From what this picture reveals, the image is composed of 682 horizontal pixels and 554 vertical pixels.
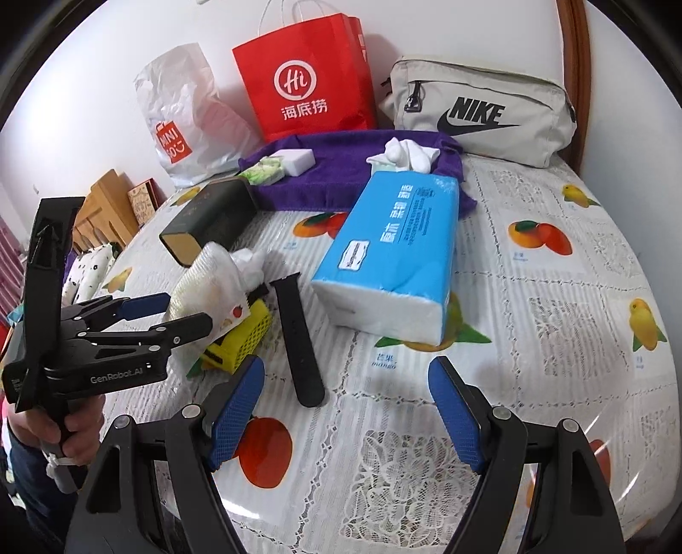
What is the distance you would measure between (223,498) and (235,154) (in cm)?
57.3

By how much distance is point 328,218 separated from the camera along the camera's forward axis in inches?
12.12

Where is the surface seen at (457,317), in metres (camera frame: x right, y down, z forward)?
(0.088, 0.022, 0.195)

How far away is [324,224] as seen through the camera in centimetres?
30.3

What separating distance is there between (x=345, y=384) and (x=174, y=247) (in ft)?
0.879

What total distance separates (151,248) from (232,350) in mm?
341

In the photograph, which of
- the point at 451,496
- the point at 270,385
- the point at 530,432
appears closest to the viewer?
the point at 530,432

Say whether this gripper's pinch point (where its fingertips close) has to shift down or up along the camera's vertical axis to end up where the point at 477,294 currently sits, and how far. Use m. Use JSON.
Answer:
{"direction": "up", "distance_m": 0.033}

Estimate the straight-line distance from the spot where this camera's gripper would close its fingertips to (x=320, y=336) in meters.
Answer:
0.080

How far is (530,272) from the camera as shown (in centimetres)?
20.6

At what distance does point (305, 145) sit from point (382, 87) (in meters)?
0.222

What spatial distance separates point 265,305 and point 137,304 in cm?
12.6

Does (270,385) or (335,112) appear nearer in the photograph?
(270,385)

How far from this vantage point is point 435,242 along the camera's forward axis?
16.9 cm

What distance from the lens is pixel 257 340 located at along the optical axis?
208mm

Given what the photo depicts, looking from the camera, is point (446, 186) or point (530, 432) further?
point (446, 186)

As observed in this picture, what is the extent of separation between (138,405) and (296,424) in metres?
0.181

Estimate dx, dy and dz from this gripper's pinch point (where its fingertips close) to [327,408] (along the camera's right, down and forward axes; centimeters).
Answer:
(-1.4, 4.5, 3.9)

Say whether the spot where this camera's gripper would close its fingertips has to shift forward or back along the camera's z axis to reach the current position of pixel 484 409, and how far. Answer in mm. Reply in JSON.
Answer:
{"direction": "back", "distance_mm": 56}

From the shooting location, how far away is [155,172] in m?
0.676

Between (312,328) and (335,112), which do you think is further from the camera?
(335,112)

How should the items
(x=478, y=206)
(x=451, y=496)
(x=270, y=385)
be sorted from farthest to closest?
(x=478, y=206) > (x=270, y=385) > (x=451, y=496)

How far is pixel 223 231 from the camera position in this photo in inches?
11.45

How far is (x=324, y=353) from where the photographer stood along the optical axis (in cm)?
19.6

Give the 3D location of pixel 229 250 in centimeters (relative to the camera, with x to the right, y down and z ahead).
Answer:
(-15.1, -5.1, 31.2)

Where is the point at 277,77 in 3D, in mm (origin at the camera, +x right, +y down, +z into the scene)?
(-130, -399, 361)

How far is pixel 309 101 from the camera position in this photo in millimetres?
395
